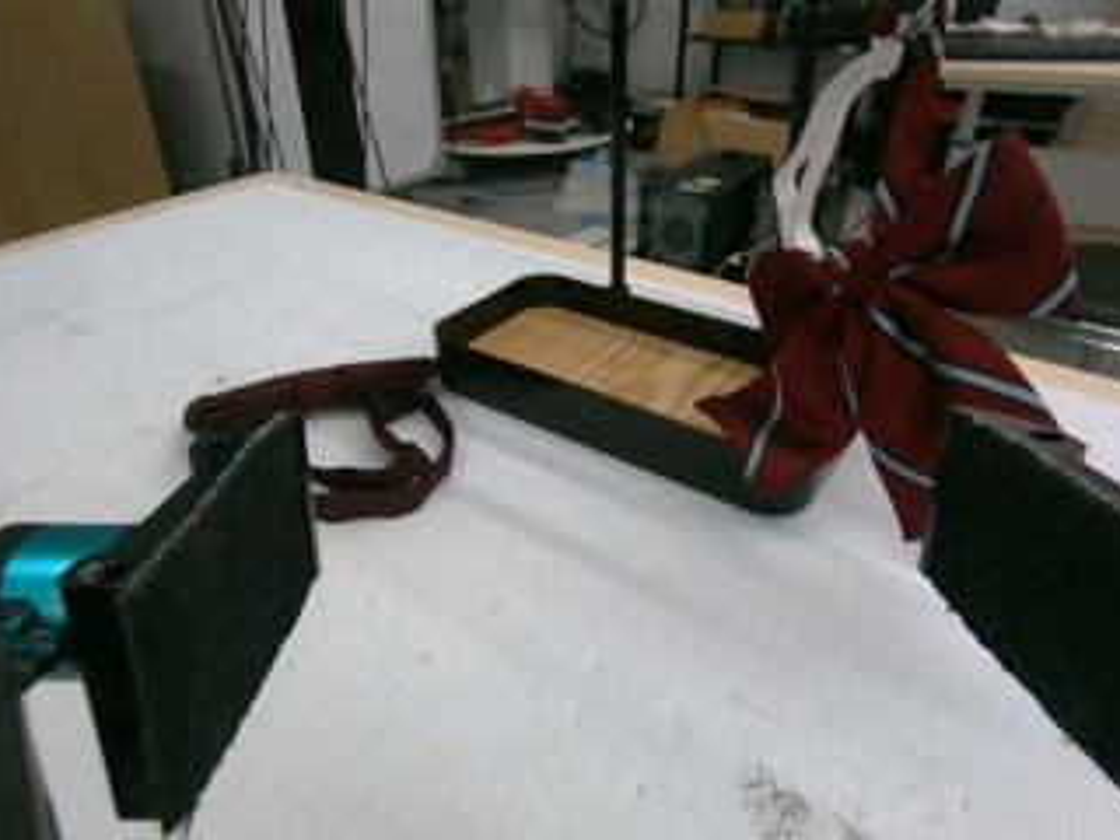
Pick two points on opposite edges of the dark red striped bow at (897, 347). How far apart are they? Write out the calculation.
Actual span ≈ 13.0 cm
Edge pixels: (778, 491), (1040, 176)
Apparent span = √((1040 - 778)² + (491 - 176)²) = 410 px
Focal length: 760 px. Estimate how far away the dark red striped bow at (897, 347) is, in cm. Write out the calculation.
Depth = focal length × actual span / apparent span = 760 × 13.0 / 410 = 24.1 cm
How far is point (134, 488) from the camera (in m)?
0.33
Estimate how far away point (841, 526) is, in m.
0.29
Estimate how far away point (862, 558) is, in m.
0.28
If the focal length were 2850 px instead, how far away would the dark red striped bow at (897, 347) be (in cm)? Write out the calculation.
Depth = focal length × actual span / apparent span = 2850 × 13.0 / 410 = 90.4 cm
